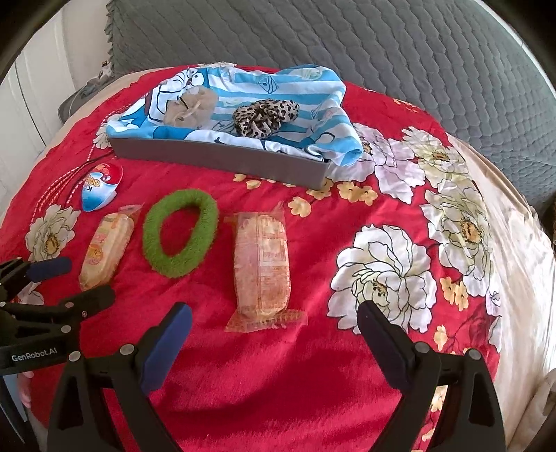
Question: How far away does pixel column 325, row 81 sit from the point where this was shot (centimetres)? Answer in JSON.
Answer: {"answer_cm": 23.1}

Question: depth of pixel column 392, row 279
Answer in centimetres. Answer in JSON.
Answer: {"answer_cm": 14.2}

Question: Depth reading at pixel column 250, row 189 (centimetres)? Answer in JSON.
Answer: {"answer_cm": 18.4}

